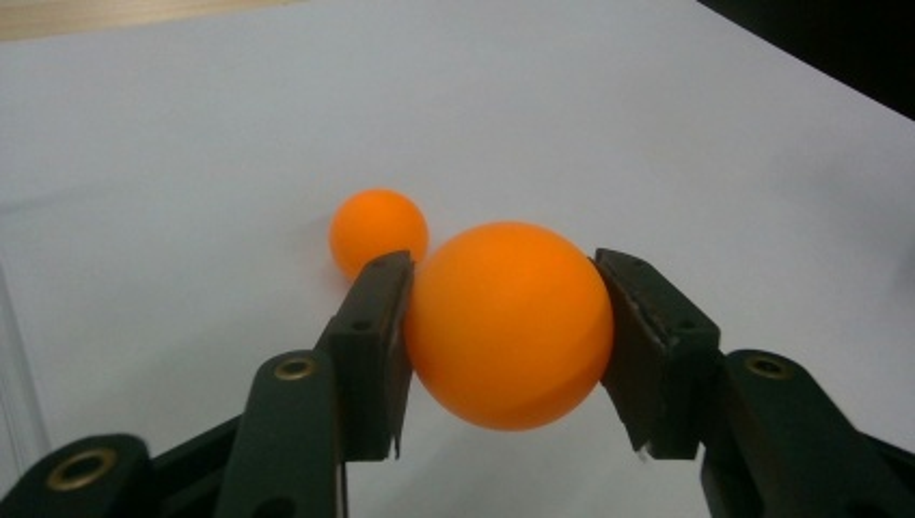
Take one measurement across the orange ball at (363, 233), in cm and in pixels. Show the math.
Physical span: about 3.7 cm
Opposite edges: (331, 243), (422, 216)
Span in pixels = sqrt((422 - 331)^2 + (243 - 216)^2) = 95 px
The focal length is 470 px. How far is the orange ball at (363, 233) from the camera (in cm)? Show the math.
Distance from the camera = focal length * physical span / span in pixels = 470 * 3.7 / 95 = 18.3 cm
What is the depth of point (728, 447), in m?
0.063
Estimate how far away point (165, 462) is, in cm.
6.0
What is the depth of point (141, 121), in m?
0.230
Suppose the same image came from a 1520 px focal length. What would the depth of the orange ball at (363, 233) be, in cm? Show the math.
Distance from the camera = focal length * physical span / span in pixels = 1520 * 3.7 / 95 = 59.2 cm
